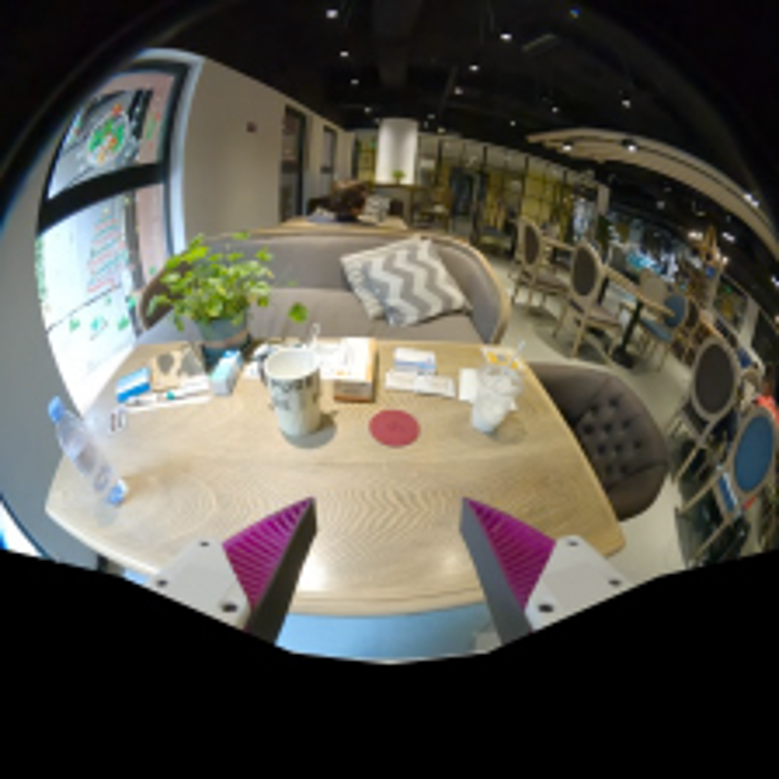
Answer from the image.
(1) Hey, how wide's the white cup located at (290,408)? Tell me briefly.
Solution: 0.076m, roughly.
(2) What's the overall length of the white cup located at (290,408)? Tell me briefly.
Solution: It's 0.147m long.
